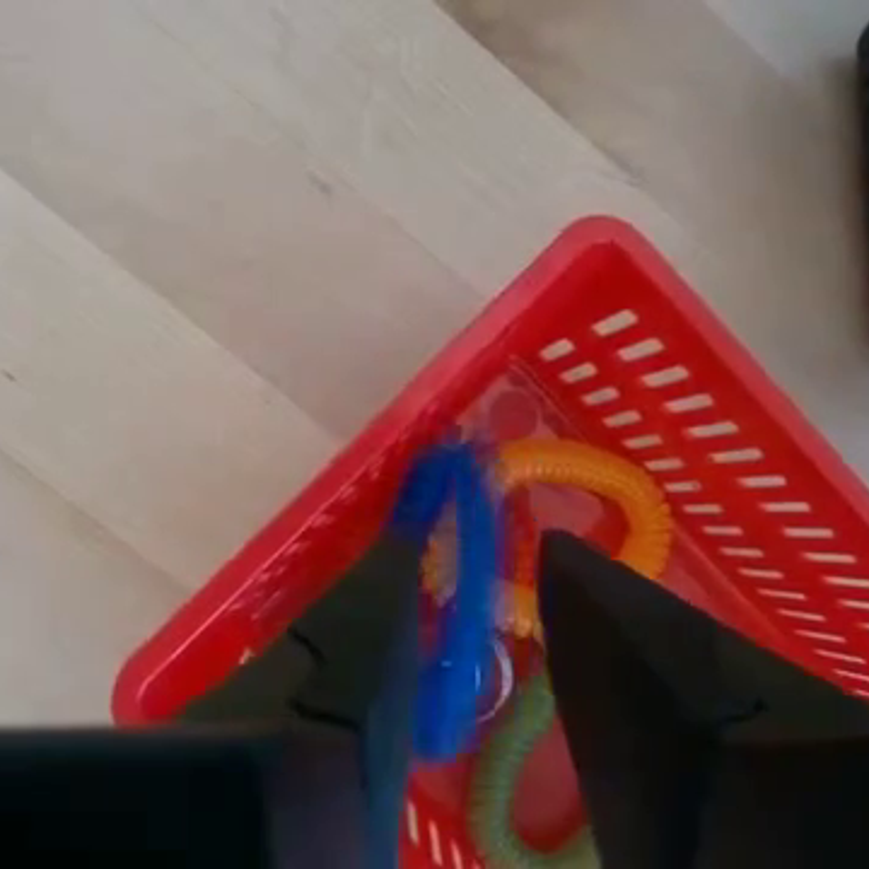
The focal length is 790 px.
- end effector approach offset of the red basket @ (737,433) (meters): 0.039
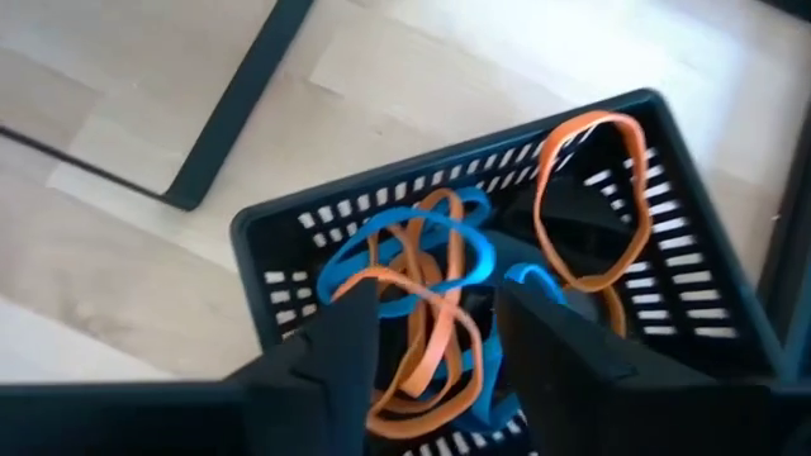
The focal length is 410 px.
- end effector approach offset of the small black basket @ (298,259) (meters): 0.053
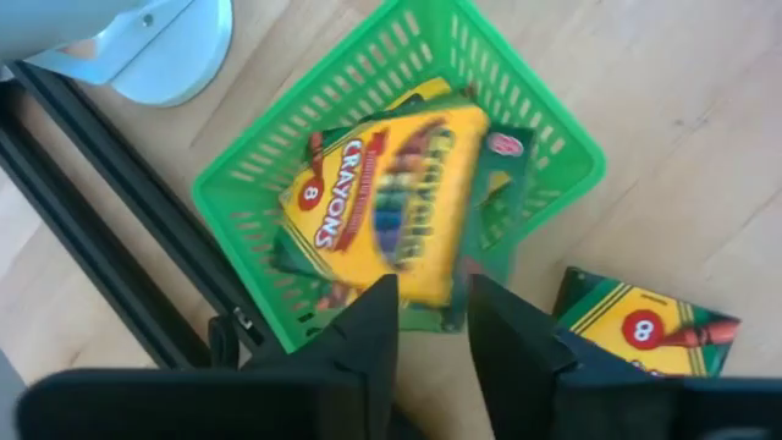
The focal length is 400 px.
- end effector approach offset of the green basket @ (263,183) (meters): 0.118
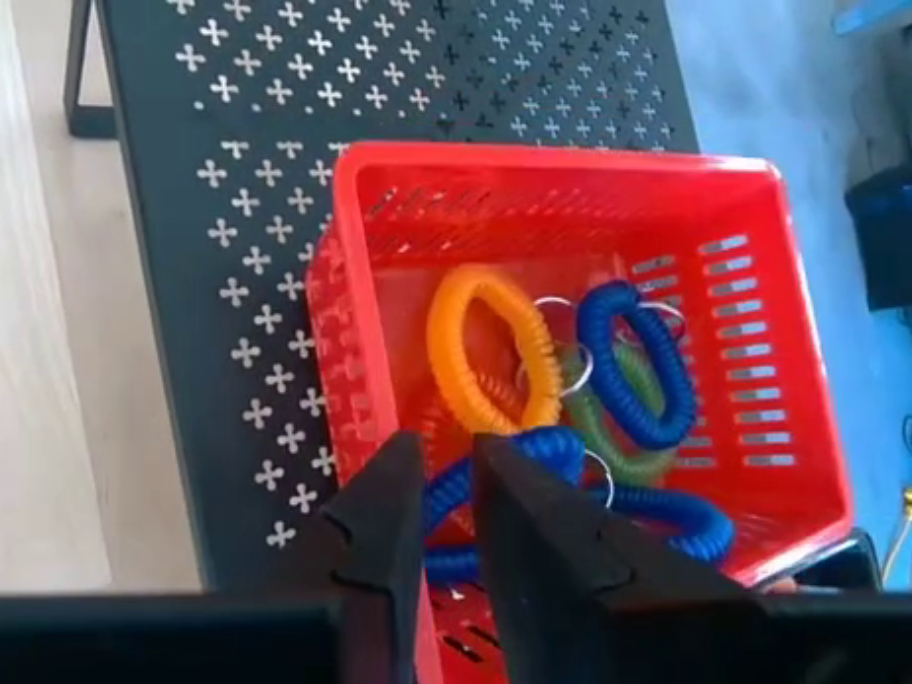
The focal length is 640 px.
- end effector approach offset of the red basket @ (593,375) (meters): 0.093
